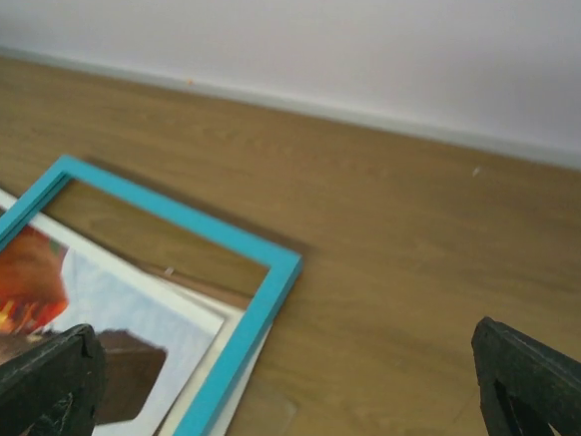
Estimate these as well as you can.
In this image, the depth of the point at (x=290, y=239) is roughly 40.0 cm.
The distance from the camera to the point at (x=452, y=334) is 33.0 cm.
The point at (x=412, y=377) has a depth from the camera of 31.7 cm.
The picture puts the point at (x=253, y=253) at a depth of 37.9 cm.
